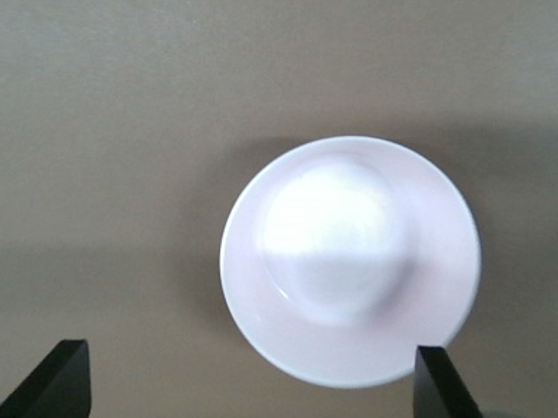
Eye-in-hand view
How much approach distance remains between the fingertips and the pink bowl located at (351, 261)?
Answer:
About 13.3 cm.
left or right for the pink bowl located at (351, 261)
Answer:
Right.
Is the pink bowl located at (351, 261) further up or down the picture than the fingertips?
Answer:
Up.
